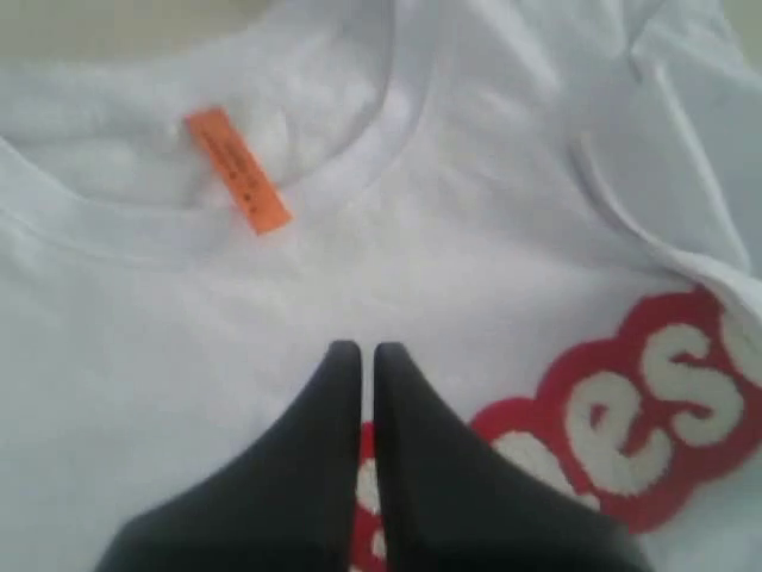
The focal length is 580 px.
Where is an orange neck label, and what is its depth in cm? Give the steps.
Location: (239, 171)
Endpoints: (198, 109), (278, 229)
Size in the image = √((278 - 198)² + (229 - 109)²) = 144 px
Actual size ≈ 5.1 cm
Depth = focal length · actual size / size in the image = 580 · 5.1 / 144 = 20.5 cm
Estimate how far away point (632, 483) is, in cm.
20.4
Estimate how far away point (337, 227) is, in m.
0.208
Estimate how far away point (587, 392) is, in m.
0.211
